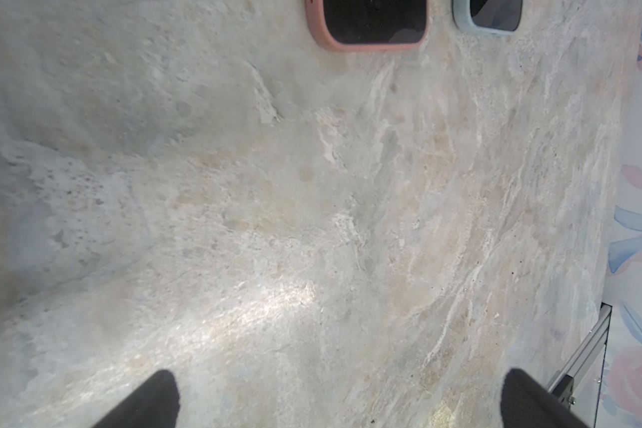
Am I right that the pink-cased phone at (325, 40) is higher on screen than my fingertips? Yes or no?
Yes
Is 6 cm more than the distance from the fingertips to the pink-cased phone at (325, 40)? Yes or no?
No
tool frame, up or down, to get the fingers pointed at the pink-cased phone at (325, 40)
Up
